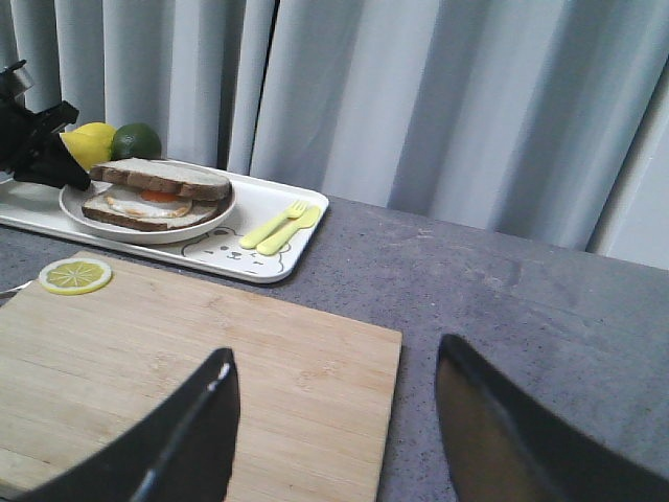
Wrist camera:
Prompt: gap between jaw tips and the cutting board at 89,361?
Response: Approximately 32.4 centimetres.

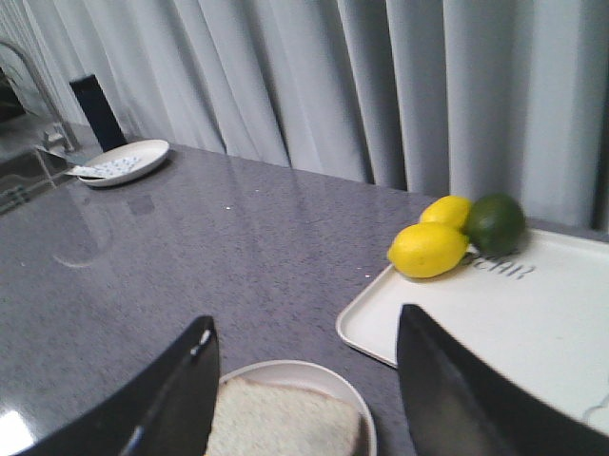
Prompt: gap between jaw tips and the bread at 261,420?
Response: Approximately 29.8 centimetres.

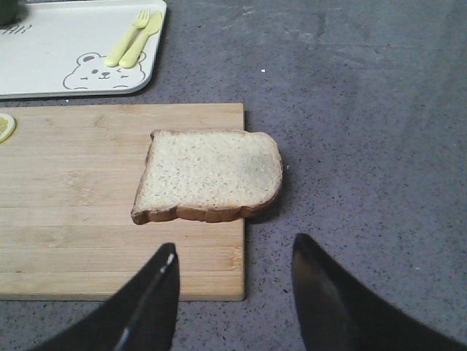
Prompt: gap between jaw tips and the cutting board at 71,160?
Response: Approximately 32.8 centimetres.

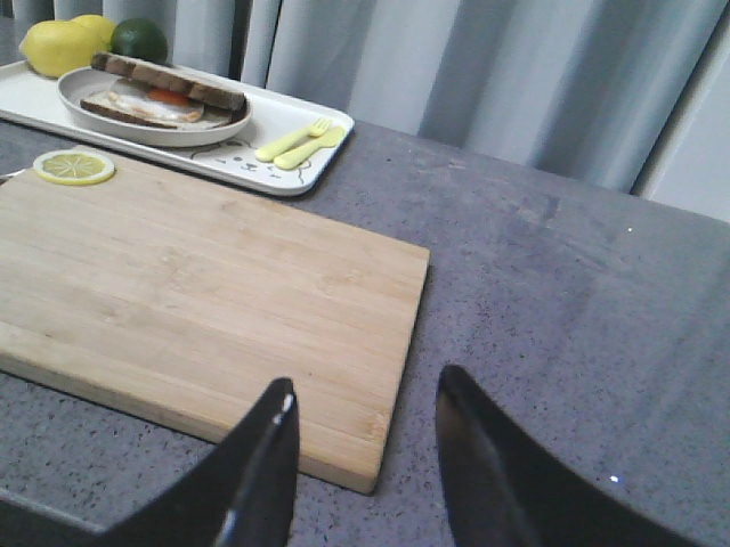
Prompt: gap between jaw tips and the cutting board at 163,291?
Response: Approximately 27.7 centimetres.

